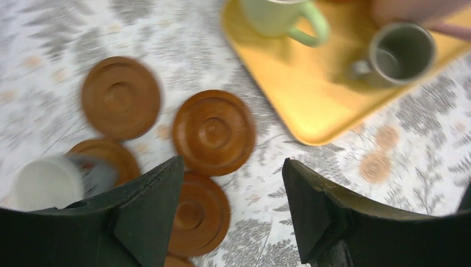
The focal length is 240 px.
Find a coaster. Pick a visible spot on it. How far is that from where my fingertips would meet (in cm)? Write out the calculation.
Where the fingertips would meet: pixel (233, 166), depth ≈ 14.9 cm
Coaster: pixel (213, 123), depth ≈ 30.6 cm
Forward = object depth − fingertip depth = 30.6 − 14.9 = 15.7 cm
Right of the fingertips ≈ -2.7 cm
Down from the fingertips ≈ -3.4 cm
Total distance = √(forward² + right² + down²) = √(15.7² + (-2.7)² + (-3.4)²) = 16.3 cm
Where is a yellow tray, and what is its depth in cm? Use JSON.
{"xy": [321, 102], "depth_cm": 30.4}
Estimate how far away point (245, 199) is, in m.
0.31
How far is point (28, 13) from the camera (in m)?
0.33
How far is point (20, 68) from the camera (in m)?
0.33
